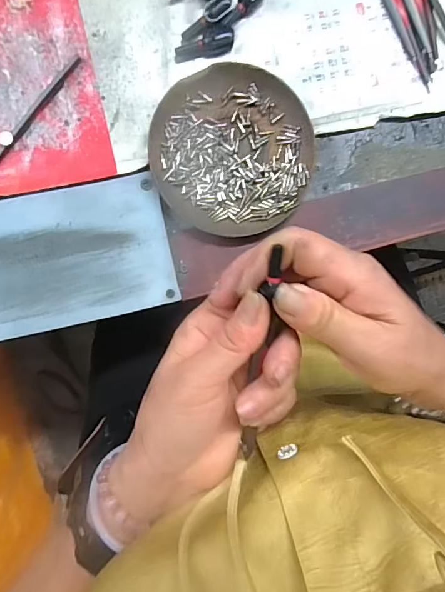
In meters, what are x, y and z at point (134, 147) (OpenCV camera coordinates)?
(-0.062, -0.106, 0.298)

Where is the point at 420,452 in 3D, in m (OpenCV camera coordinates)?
(0.102, 0.080, 0.224)

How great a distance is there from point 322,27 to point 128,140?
0.547 ft

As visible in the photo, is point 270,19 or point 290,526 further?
point 270,19

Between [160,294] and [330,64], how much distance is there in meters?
0.212

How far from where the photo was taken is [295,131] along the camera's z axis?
297mm

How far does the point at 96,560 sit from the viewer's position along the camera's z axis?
25.3 centimetres

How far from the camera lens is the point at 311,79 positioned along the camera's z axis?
303 millimetres

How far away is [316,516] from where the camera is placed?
0.218 metres

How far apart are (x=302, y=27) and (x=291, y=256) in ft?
0.646

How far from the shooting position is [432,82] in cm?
30.9

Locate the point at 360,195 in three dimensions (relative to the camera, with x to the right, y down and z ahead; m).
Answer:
(0.107, -0.078, 0.320)

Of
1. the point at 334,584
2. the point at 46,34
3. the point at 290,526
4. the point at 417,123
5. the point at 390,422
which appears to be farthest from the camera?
the point at 417,123

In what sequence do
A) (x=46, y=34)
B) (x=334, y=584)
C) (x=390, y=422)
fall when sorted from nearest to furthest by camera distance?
(x=334, y=584) → (x=390, y=422) → (x=46, y=34)

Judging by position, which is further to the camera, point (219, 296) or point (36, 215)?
point (36, 215)

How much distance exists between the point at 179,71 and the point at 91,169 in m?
0.094

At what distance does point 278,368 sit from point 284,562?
3.46 inches

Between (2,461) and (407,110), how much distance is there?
660 mm

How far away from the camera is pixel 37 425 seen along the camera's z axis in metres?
0.734

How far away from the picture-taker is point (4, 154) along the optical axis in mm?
289

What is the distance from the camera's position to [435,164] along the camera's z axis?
32.3 cm

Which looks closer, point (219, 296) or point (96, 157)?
point (219, 296)

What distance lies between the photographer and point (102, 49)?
0.941ft
